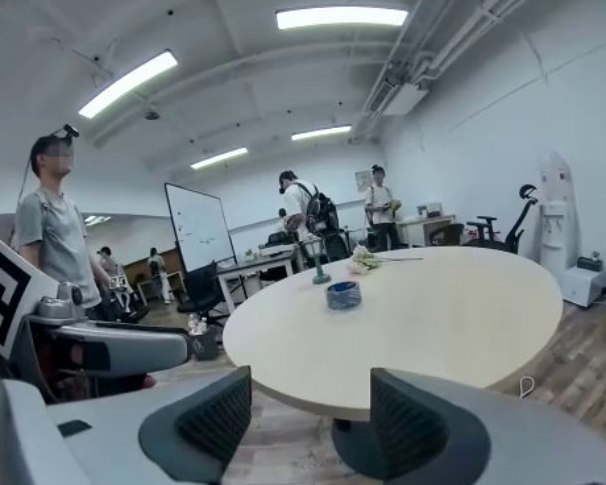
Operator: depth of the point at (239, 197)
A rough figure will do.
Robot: 5.3 metres
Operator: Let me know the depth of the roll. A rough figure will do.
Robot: 0.5 metres
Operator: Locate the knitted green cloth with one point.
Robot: no knitted green cloth visible
